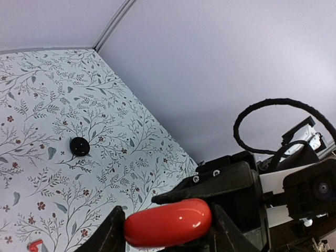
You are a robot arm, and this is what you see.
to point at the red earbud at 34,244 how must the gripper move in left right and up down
Left by 22.0 centimetres, down by 17.9 centimetres.

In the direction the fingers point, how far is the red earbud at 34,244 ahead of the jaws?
2.5 centimetres.

